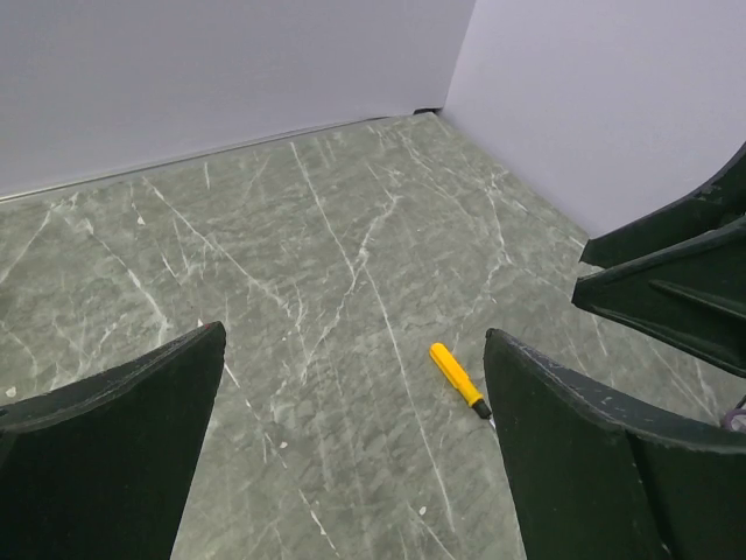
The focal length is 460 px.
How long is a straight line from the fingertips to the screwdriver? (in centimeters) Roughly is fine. approximately 38cm
